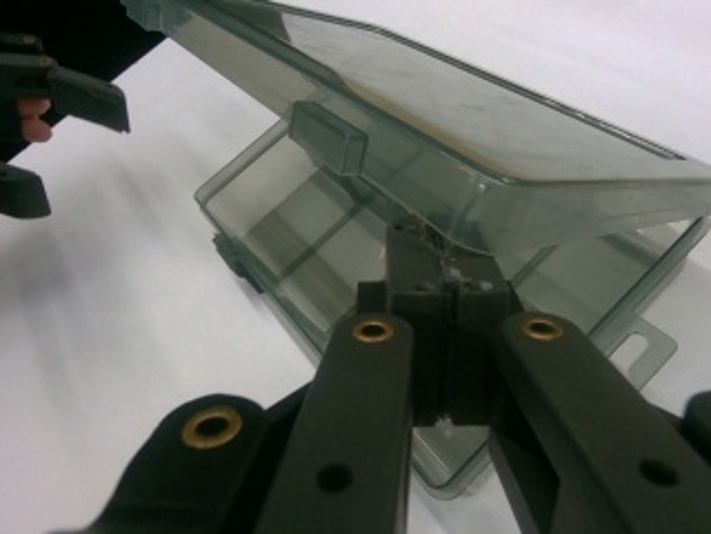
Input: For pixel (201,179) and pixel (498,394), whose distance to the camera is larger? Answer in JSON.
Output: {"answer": "pixel (201,179)"}
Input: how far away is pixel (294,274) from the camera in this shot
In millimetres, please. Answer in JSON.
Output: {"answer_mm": 260}
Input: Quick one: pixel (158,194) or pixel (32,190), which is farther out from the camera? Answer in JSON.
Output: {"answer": "pixel (158,194)"}
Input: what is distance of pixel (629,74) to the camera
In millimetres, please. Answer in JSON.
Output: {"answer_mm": 243}
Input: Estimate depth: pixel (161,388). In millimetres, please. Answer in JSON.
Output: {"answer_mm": 259}
